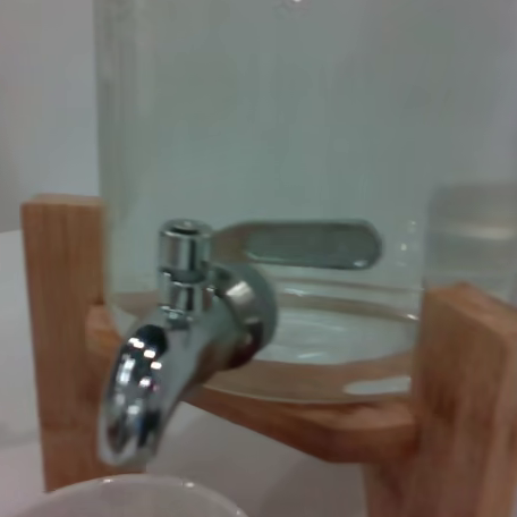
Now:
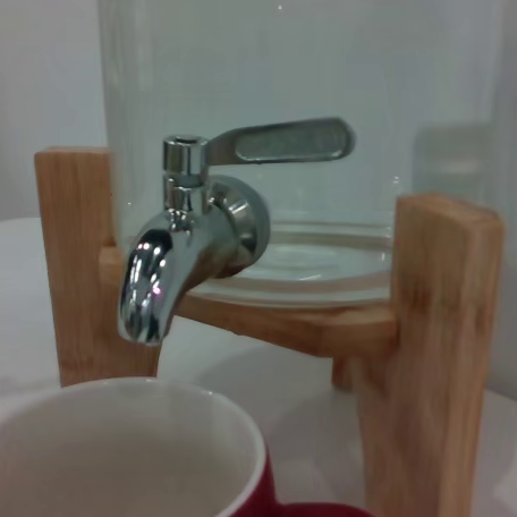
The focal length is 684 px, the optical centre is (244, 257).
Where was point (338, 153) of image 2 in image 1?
[363, 263]
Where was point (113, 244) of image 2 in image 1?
[103, 303]
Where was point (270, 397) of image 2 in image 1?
[267, 454]
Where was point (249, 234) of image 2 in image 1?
[255, 318]
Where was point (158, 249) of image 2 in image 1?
[151, 352]
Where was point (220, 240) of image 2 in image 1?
[221, 336]
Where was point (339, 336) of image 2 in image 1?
[352, 440]
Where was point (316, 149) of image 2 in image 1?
[338, 255]
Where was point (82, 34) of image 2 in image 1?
[80, 44]
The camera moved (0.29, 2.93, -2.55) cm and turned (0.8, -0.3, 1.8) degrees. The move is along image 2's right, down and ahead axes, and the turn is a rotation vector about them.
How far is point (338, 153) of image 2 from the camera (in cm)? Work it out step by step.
Same point in image 1: (363, 263)
Lens distortion: small
Corrected for the turn = (363, 263) rotated by (-0.8, 0.3, -1.8) degrees = (367, 269)
Parallax in y = 269 − 153 = 116 px
Pixels from centre = 269 − 257 = 12 px
Depth = (focal length × move down − pixels from centre × move ahead) ÷ parallax = (684 × 2.93 − 12 × (-2.55)) ÷ 116 = (2004.12 − (-30.6)) ÷ 116 = 2034.72 ÷ 116 = 17.5 cm
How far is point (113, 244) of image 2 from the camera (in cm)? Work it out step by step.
Same point in image 1: (103, 303)
Lens distortion: small
Corrected for the turn = (103, 303) rotated by (-0.8, 0.3, -1.8) degrees = (108, 317)
Parallax in y = 317 − 244 = 73 px
Pixels from centre = 317 − 257 = 60 px
Depth = (focal length × move down − pixels from centre × move ahead) ÷ parallax = (684 × 2.93 − 60 × (-2.55)) ÷ 73 = (2004.12 − (-153)) ÷ 73 = 2157.12 ÷ 73 = 29.5 cm
